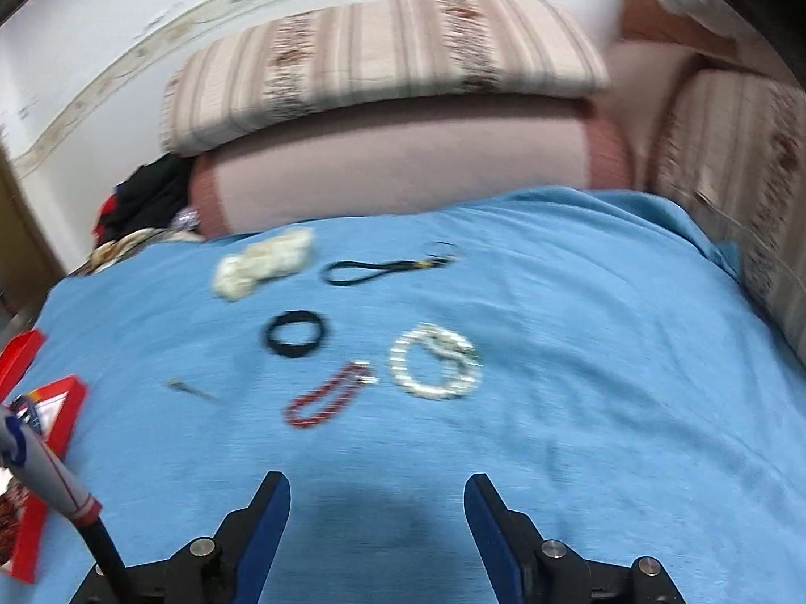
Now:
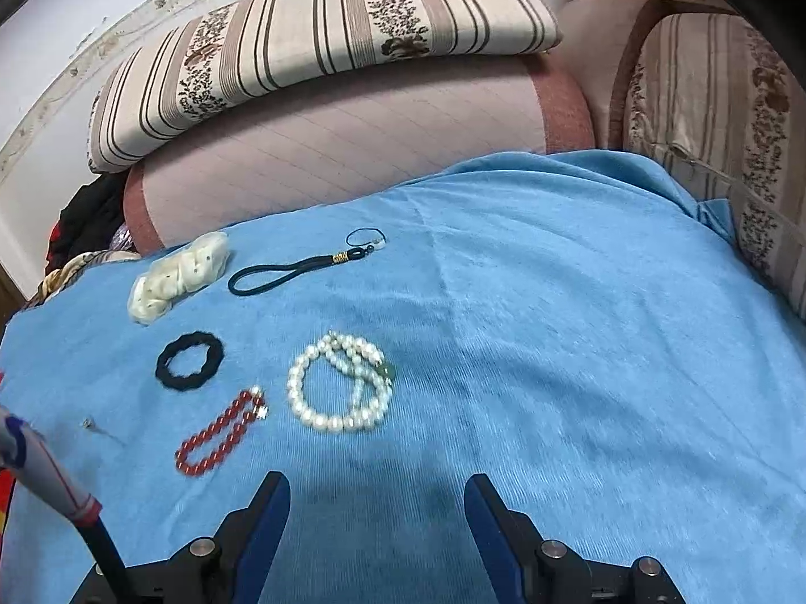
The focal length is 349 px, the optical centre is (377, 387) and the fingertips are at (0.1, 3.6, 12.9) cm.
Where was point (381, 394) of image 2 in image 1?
[471, 373]
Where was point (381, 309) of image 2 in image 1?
[464, 310]
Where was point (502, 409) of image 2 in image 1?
[560, 388]
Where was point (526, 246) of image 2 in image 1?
[574, 273]
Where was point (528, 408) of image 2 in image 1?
[577, 389]
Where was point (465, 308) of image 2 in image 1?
[530, 315]
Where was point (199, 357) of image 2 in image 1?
[305, 331]
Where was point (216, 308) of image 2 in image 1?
[312, 293]
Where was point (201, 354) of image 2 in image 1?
[307, 329]
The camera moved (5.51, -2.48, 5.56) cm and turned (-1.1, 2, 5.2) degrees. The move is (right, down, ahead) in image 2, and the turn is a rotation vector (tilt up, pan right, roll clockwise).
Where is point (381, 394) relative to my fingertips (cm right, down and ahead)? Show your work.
Same point in image 1: (471, 373)
Lens distortion: small
Corrected for the turn = (471, 373) rotated by (1.1, -2, -5.2) degrees = (456, 359)
Parallax in x = 456 - 381 = 75 px
Pixels from centre = 456 - 377 = 79 px
Depth = (focal length * move right - pixels from centre * move ahead) / parallax = (349 * 5.51 - 79 * 5.56) / 75 = (1922.99 - 439.24) / 75 = 1483.75 / 75 = 19.8 cm
Right of the camera = (x - centre x) * depth / focal length = (381 - 377) * 19.8 / 349 = 0.2 cm
Down from the camera = (y - centre y) * depth / focal length = (394 - 387) * 19.8 / 349 = 0.4 cm
Offset = (right, down, depth) - fingertips = (0.2, 0.4, 19.8) - (0.1, 3.6, 12.9) = (0.1, -3.2, 6.9) cm
Between the fingers? no
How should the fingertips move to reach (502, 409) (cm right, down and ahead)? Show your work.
Same point in image 1: (560, 388)
Lens distortion: significant, but it mostly cancels in the depth
Corrected for the turn = (560, 388) rotated by (1.1, -2, -5.2) degrees = (544, 366)
Parallax in y = 366 - 409 = -43 px
Pixels from centre = 366 - 387 = -21 px
Depth = (focal length * move down - pixels from centre * move ahead) / parallax = (349 * (-2.48) - (-21) * 5.56) / (-43) = (-865.52 - (-116.76)) / (-43) = -748.76 / (-43) = 17.4 cm
Right of the camera ~ 6.5 cm
Down from the camera ~ 1.2 cm
Offset = (right, down, depth) - fingertips = (6.5, 1.2, 17.4) - (0.1, 3.6, 12.9) = (6.4, -2.4, 4.5) cm
Between the fingers? no
